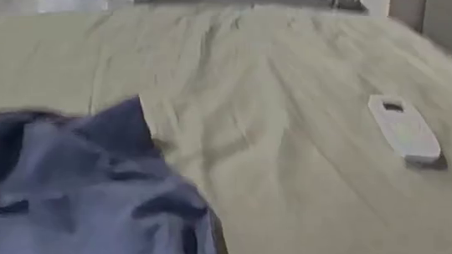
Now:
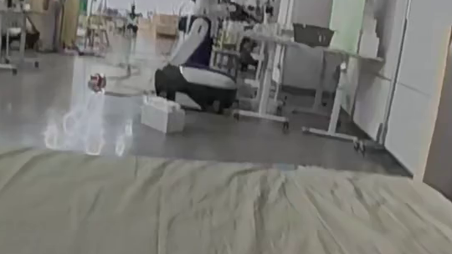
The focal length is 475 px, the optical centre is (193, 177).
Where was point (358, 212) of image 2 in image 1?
[314, 42]
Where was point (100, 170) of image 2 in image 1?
[47, 22]
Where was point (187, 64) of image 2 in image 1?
out of view
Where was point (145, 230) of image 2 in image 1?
[85, 67]
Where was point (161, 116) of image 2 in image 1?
out of view
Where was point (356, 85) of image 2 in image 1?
out of view
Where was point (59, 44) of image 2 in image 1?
out of view
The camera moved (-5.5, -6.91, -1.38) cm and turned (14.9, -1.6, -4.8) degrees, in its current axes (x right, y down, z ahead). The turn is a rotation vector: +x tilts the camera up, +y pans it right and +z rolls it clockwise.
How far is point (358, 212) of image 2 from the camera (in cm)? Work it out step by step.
Match in image 1: (314, 42)
Lens distortion: too large to triangulate
Depth by eye ≈ 81.1 cm
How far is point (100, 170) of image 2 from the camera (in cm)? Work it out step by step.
Match in image 1: (47, 22)
Lens distortion: too large to triangulate
Depth by eye ≈ 87.5 cm
